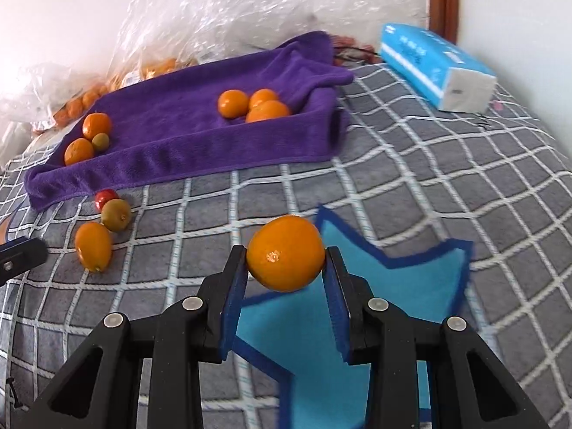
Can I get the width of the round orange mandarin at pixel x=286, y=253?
3.3 centimetres
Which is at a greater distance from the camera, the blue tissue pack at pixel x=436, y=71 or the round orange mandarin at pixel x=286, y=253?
the blue tissue pack
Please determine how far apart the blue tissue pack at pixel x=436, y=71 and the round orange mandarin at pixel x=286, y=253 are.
25.2 centimetres
